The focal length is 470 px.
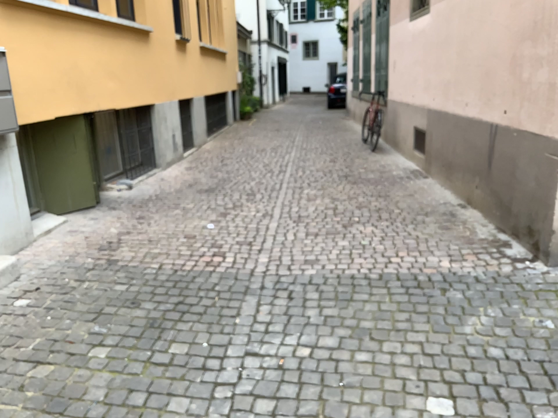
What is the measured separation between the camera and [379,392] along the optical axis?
220 cm

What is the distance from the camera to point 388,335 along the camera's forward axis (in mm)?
2670

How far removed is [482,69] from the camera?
4.49 metres

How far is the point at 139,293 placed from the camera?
3254mm

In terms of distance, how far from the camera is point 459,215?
15.4 ft

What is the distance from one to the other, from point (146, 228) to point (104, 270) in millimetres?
1045

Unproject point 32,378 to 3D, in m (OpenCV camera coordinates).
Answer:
(-1.20, 0.84, 2.32)

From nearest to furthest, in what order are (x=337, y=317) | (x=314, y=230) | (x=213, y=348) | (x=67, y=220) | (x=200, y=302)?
(x=213, y=348) < (x=337, y=317) < (x=200, y=302) < (x=314, y=230) < (x=67, y=220)

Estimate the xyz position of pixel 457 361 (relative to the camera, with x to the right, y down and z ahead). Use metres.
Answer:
(0.94, 0.78, 2.39)

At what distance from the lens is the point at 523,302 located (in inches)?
115

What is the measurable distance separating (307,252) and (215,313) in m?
1.21

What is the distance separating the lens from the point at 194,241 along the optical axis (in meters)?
4.30

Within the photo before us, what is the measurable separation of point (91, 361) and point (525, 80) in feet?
11.8

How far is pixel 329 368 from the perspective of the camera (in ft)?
7.90

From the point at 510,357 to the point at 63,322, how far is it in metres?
2.54

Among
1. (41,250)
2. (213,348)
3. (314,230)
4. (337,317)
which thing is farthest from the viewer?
(314,230)

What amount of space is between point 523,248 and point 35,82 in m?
4.39

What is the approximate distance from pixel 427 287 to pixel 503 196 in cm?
138

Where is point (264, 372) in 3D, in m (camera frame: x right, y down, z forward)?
(-0.05, 0.84, 2.41)

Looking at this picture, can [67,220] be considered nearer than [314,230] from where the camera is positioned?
No

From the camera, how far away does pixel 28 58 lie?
162 inches

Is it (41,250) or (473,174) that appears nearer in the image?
(41,250)

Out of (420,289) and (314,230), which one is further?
(314,230)
